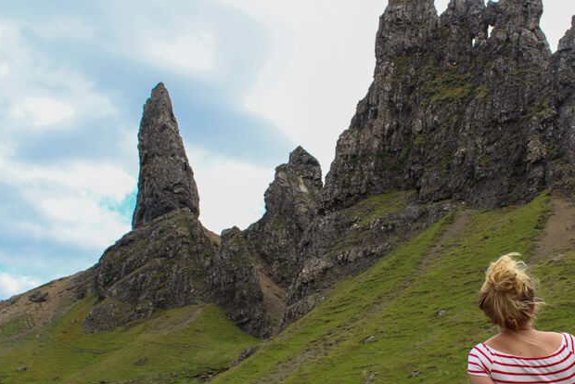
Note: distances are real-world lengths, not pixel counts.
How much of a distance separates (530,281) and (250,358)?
7651 centimetres

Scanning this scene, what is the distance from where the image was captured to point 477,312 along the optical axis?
6040 centimetres

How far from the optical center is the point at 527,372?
4639 mm

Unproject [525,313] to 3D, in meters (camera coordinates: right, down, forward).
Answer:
(2.30, 1.18, 4.80)

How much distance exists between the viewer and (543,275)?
60157mm

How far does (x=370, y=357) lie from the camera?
190ft

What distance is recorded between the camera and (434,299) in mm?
69137

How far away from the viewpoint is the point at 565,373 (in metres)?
4.65

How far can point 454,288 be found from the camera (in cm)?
6978

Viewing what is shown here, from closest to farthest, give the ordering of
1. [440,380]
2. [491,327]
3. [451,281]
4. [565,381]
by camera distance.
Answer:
[565,381]
[440,380]
[491,327]
[451,281]

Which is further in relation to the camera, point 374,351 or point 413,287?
point 413,287

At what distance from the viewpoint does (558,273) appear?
196 feet

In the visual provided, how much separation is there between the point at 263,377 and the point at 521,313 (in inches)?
2618

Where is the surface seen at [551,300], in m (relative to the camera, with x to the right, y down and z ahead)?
(27.87, 11.41, 52.26)

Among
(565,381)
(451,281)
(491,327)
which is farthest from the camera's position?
(451,281)

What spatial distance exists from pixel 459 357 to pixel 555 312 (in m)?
10.9

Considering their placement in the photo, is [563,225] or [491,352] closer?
[491,352]

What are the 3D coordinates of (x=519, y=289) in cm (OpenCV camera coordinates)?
(227, 96, 489)

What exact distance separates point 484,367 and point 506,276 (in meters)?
0.92

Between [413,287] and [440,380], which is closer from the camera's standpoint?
[440,380]

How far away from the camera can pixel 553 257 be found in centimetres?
6574

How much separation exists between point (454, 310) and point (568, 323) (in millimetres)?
17670

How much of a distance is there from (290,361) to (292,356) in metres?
1.47
